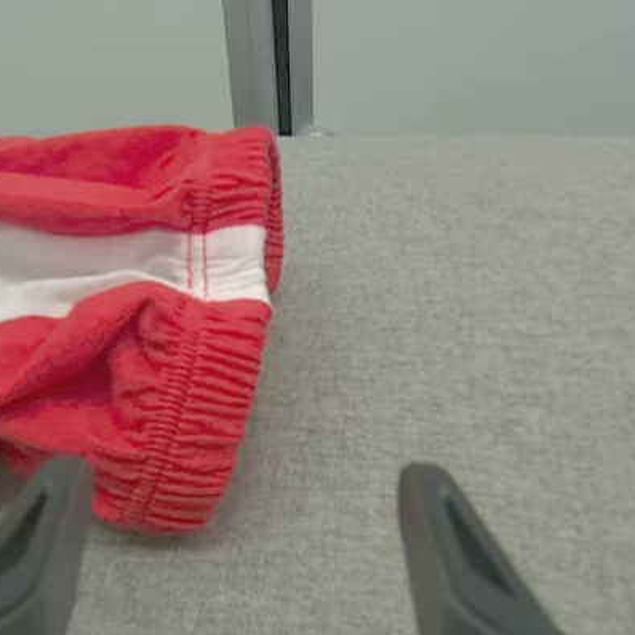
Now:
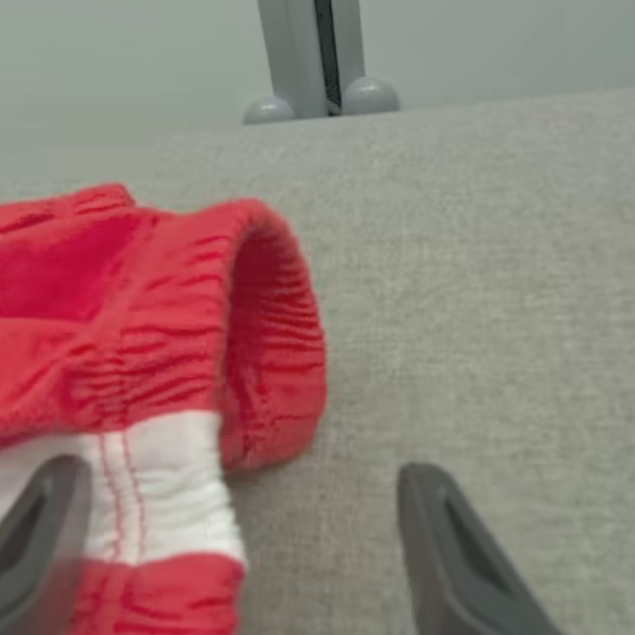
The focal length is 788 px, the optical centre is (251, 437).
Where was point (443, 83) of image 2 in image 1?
[380, 137]
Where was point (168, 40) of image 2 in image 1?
[147, 75]
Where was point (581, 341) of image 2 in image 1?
[440, 272]
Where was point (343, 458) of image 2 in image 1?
[271, 328]
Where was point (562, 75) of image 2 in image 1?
[479, 140]
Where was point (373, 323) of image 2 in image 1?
[300, 255]
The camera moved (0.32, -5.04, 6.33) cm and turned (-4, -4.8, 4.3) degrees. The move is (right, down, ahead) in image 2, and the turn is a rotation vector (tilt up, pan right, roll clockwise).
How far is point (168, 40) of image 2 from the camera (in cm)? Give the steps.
Match in image 1: (147, 75)
Lens distortion: small
Corrected for the turn = (147, 75) rotated by (4, 4.8, -4.3) degrees = (182, 16)
Parallax in y = 16 - 40 = -24 px
Pixels from centre = 16 - 437 = -421 px
Depth = (focal length × move down - pixels from centre × move ahead) / parallax = (788 × (-5.04) - (-421) × 6.33) / (-24) = (-3971.52 - (-2664.93)) / (-24) = -1306.59 / (-24) = 54.4 cm
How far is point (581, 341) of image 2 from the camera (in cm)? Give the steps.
Match in image 1: (440, 272)
Lens distortion: small
Corrected for the turn = (440, 272) rotated by (4, 4.8, -4.3) degrees = (500, 192)
Parallax in y = 192 - 341 = -149 px
Pixels from centre = 192 - 437 = -245 px
Depth = (focal length × move down - pixels from centre × move ahead) / parallax = (788 × (-5.04) - (-245) × 6.33) / (-149) = (-3971.52 - (-1550.85)) / (-149) = -2420.67 / (-149) = 16.2 cm
